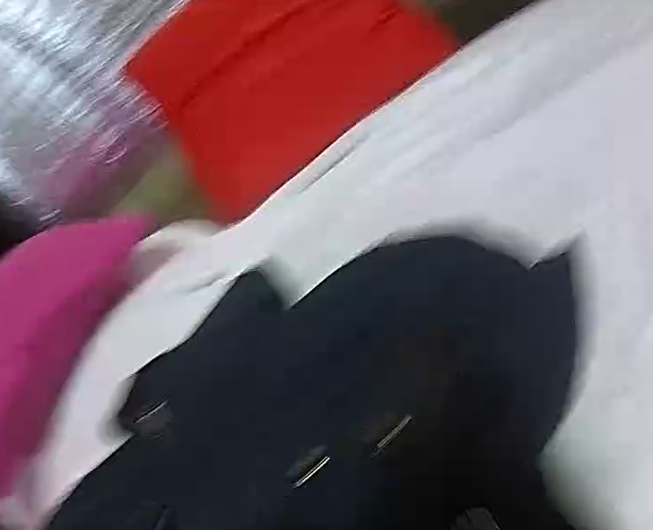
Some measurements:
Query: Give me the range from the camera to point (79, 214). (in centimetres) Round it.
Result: 97 centimetres
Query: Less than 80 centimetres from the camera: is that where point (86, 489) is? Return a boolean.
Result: true
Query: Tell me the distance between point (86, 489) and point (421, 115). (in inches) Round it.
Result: 18 inches
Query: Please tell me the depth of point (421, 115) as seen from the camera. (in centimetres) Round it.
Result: 52 centimetres
